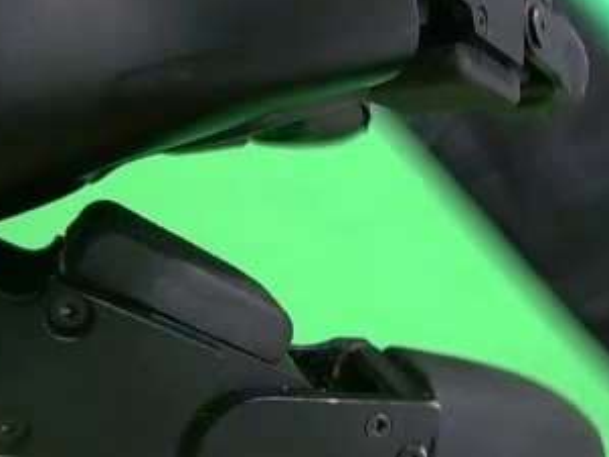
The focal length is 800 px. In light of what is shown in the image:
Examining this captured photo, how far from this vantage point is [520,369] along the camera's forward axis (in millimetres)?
448

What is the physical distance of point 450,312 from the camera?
0.455 meters

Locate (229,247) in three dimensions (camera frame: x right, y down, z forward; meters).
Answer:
(-0.036, 0.010, 0.405)

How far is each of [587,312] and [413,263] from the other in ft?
1.504

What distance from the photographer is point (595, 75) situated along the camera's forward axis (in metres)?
0.786

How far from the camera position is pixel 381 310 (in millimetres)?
426

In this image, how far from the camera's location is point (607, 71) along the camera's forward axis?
776 mm

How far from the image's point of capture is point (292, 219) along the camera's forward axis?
44.8 cm

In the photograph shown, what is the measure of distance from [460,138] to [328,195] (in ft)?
1.434

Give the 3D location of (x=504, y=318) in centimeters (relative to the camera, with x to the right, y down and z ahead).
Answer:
(12.4, 5.6, 47.8)

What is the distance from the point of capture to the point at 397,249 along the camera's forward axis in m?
0.475

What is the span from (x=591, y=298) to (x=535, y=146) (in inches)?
7.12

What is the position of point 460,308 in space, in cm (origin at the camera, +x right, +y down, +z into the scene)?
(9.3, 4.7, 46.2)

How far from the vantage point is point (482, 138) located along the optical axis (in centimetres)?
86.4

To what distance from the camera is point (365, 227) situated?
0.476 meters
